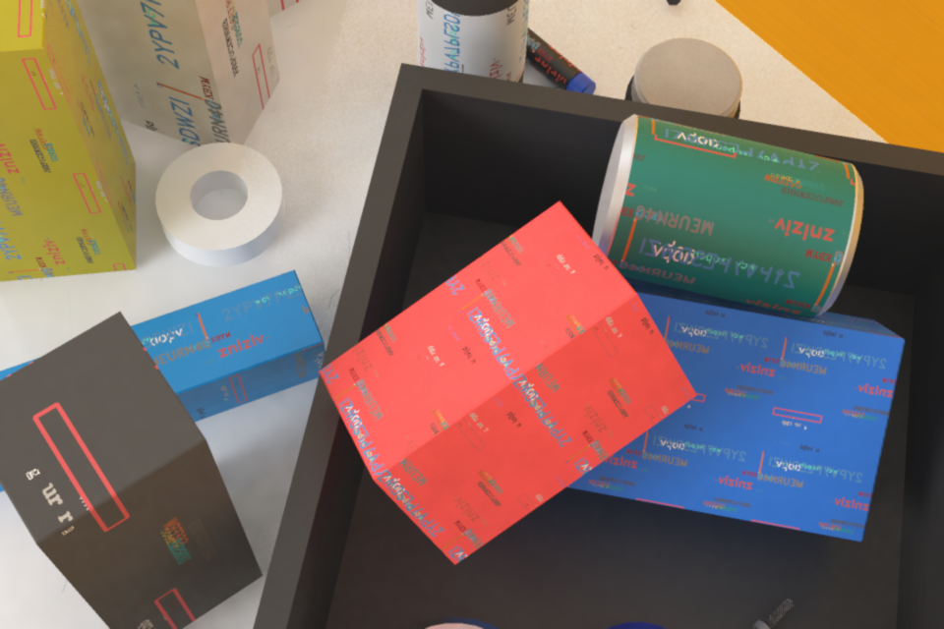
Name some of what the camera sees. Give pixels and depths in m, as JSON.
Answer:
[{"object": "bolt", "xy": [774, 616], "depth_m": 0.683}]

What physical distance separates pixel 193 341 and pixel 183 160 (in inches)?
4.92

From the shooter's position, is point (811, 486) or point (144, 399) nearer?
point (144, 399)

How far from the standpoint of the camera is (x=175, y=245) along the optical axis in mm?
771

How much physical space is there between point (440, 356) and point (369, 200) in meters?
0.117

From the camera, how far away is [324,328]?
75.9cm

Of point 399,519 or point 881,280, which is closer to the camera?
point 399,519

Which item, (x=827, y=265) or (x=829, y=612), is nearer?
(x=827, y=265)

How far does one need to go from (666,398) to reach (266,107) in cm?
34.7

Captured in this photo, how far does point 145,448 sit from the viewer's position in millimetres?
529

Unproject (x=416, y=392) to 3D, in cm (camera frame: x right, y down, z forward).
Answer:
(-2.2, 3.1, 56.3)

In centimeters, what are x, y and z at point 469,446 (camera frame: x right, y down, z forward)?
(-0.1, 5.2, 55.7)

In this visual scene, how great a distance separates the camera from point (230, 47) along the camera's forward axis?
2.431ft

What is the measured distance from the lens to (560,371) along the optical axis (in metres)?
0.553

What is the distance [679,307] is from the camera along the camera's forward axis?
64.2 centimetres

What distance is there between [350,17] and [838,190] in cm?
35.3

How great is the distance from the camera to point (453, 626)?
0.650 m

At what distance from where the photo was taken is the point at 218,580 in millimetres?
662
